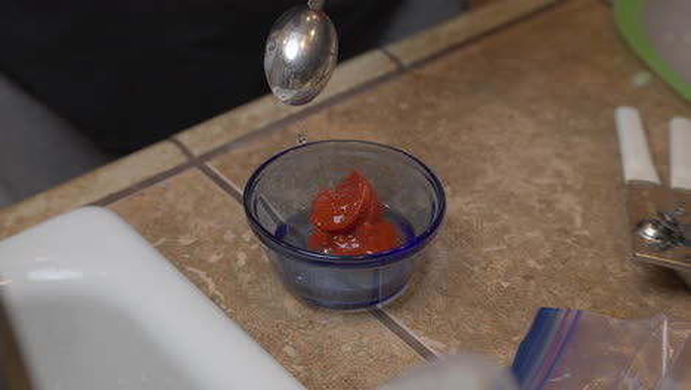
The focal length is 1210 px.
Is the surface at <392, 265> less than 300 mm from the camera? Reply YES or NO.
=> NO.
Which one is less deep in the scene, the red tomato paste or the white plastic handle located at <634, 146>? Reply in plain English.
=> The closer one is the red tomato paste.
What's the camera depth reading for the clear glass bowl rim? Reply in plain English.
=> 599 mm, roughly.
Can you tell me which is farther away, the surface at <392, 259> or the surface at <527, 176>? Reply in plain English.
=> The surface at <527, 176> is farther.
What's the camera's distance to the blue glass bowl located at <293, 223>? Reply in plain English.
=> Depth: 659 mm.
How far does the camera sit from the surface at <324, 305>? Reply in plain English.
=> Roughly 635 mm.
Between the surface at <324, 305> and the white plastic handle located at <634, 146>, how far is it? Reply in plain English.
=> 231 mm or so.
